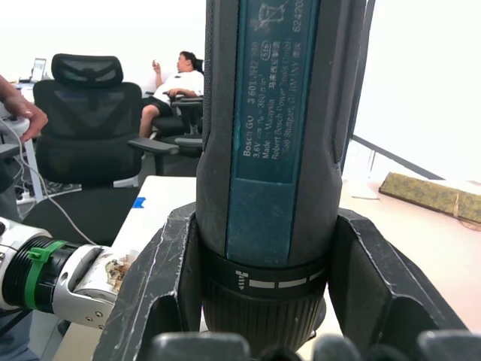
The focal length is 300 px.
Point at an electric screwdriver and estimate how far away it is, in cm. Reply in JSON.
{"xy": [281, 62], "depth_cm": 5.9}
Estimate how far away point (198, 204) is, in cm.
7.5
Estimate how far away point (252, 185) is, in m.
0.065
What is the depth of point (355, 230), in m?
0.070
